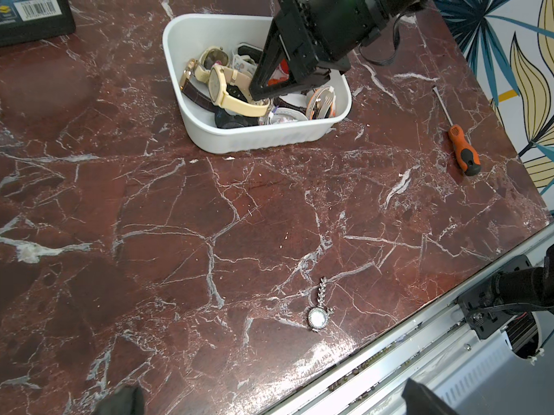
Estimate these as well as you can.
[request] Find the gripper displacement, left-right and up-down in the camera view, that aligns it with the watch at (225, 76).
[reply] left: 0.063 m, up: 0.109 m
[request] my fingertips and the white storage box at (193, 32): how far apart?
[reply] approximately 0.416 m
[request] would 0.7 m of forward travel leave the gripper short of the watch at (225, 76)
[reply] no
